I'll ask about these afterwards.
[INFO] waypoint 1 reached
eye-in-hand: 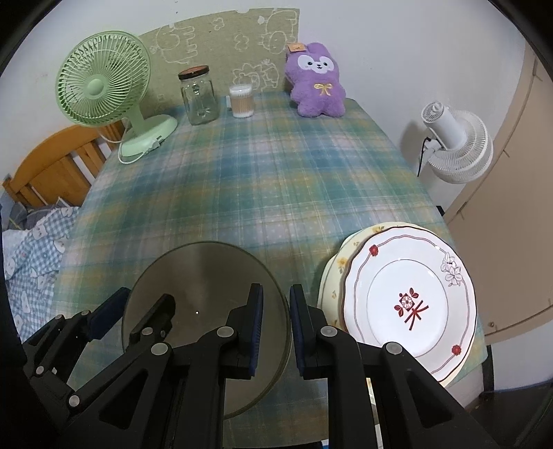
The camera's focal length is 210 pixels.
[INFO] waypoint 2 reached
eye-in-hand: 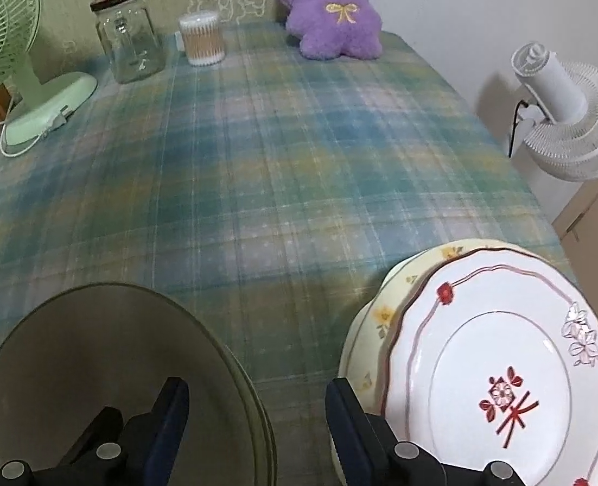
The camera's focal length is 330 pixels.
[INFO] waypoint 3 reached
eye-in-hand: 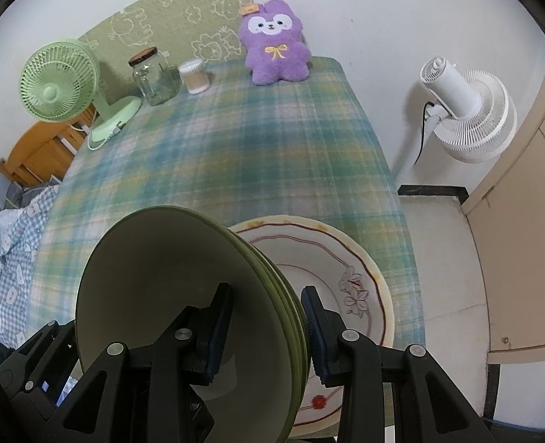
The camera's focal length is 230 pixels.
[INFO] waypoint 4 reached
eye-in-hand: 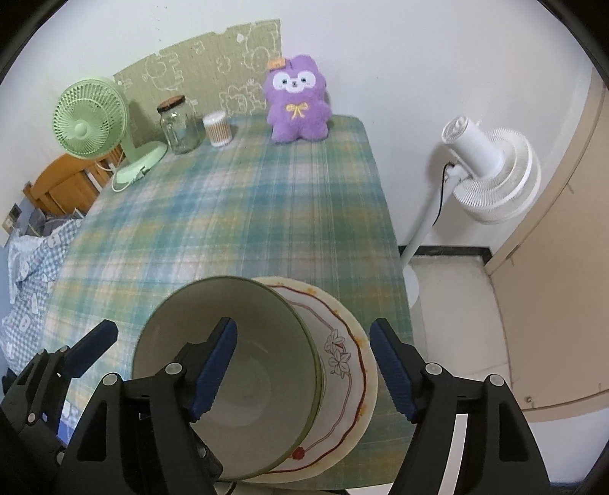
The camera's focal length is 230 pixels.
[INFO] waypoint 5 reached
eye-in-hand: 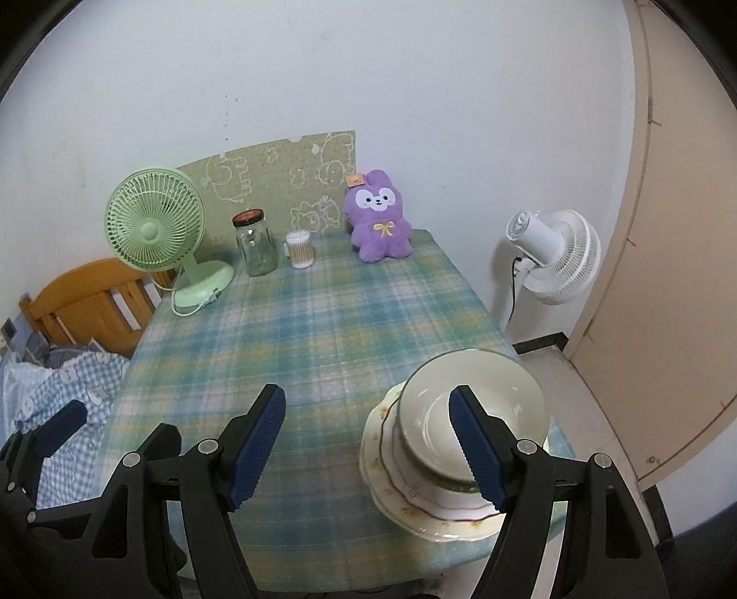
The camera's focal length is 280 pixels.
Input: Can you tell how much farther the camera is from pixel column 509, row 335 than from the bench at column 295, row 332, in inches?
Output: The difference in camera distance, pixel column 509, row 335 minus the bench at column 295, row 332, is 27.7 in.
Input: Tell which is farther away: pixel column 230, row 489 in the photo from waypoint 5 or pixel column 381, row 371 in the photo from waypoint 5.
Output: Measured from the camera, the farther of pixel column 230, row 489 in the photo from waypoint 5 and pixel column 381, row 371 in the photo from waypoint 5 is pixel column 381, row 371 in the photo from waypoint 5.
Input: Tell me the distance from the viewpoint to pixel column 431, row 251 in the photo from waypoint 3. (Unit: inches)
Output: Measured from the camera, pixel column 431, row 251 in the photo from waypoint 3 is 36.2 in away.
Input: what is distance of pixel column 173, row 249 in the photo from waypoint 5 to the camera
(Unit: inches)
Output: The distance from the camera to pixel column 173, row 249 in the photo from waypoint 5 is 17.2 in.
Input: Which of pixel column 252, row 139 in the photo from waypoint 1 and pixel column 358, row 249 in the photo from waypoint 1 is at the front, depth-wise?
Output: Measured from the camera, the closer of pixel column 252, row 139 in the photo from waypoint 1 and pixel column 358, row 249 in the photo from waypoint 1 is pixel column 358, row 249 in the photo from waypoint 1.
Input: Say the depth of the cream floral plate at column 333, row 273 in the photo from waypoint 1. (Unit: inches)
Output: The distance between the camera and the cream floral plate at column 333, row 273 in the photo from waypoint 1 comes out to 8.0 in.
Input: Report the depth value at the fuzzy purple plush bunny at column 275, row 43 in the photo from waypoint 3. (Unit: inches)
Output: The range from the camera to the fuzzy purple plush bunny at column 275, row 43 in the photo from waypoint 3 is 13.8 in.
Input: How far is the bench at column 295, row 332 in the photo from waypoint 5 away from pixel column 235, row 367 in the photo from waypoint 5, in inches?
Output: Going straight from the bench at column 295, row 332 in the photo from waypoint 5 to pixel column 235, row 367 in the photo from waypoint 5 covers 4.6 in.
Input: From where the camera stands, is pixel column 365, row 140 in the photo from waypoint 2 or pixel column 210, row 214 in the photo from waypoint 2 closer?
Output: In the comparison between pixel column 365, row 140 in the photo from waypoint 2 and pixel column 210, row 214 in the photo from waypoint 2, the closer to the camera is pixel column 210, row 214 in the photo from waypoint 2.
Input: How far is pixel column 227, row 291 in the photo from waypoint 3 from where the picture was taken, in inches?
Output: Looking through the camera, pixel column 227, row 291 in the photo from waypoint 3 is about 4.1 in away.
